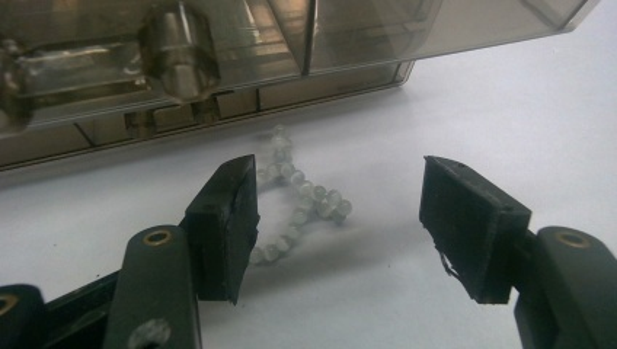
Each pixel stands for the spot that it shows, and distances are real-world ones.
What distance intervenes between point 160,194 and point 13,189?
0.06m

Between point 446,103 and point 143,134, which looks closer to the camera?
point 143,134

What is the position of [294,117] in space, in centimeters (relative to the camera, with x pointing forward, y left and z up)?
(15.5, 0.7, 2.8)

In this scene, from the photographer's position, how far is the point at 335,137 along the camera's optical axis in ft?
0.49

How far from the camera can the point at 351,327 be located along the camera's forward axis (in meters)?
0.11

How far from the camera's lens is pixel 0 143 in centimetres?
12.0

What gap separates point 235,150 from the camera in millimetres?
142

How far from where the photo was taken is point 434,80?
0.582 ft

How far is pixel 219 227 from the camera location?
0.219ft

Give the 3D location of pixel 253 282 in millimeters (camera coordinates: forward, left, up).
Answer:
(112, 19, -39)

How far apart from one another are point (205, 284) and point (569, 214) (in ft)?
0.50

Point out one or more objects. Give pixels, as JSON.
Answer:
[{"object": "clear organiser box", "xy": [219, 66]}]

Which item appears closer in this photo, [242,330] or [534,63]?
[242,330]

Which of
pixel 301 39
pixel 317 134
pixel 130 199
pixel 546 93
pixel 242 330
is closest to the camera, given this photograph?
pixel 301 39

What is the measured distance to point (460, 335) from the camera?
0.11 metres

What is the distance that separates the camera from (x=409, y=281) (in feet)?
0.38

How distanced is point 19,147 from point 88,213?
0.124ft

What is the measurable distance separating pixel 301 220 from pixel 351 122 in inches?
2.33
